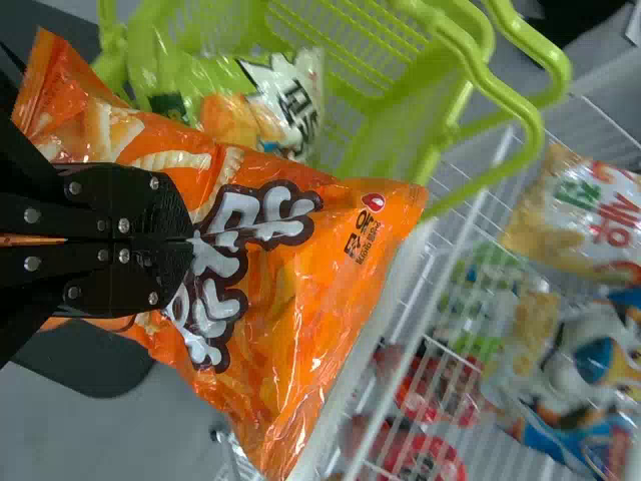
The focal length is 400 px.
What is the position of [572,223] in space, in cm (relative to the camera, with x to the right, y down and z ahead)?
(32.3, -1.9, 51.2)

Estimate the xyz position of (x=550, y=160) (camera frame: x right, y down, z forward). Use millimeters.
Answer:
(323, -111, 563)

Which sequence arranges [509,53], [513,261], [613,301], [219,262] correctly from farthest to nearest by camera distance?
1. [509,53]
2. [513,261]
3. [613,301]
4. [219,262]

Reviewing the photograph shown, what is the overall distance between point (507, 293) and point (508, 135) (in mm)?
263

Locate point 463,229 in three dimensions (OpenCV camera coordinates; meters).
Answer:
(0.187, -0.011, 0.533)

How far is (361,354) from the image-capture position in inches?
28.29

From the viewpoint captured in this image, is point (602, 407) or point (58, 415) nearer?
point (602, 407)

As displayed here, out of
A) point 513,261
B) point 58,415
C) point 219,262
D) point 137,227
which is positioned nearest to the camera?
point 137,227

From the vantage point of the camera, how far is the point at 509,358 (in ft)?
1.575

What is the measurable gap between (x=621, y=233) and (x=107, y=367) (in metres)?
0.800

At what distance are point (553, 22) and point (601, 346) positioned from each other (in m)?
1.521

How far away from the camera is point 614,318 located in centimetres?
42.7

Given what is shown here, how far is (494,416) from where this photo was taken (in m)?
0.499

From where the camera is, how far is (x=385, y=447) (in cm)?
48.7

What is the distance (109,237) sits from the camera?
4.77 inches

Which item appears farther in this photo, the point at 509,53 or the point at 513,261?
the point at 509,53

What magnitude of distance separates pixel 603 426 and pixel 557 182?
31.0 cm

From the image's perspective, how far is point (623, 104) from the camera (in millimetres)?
1763

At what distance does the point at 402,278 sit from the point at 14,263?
73.3 centimetres

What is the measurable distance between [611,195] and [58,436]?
3.810ft

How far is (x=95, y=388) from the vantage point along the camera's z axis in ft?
2.173

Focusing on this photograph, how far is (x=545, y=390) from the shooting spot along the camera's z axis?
1.365ft

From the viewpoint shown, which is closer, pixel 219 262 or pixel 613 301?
pixel 219 262
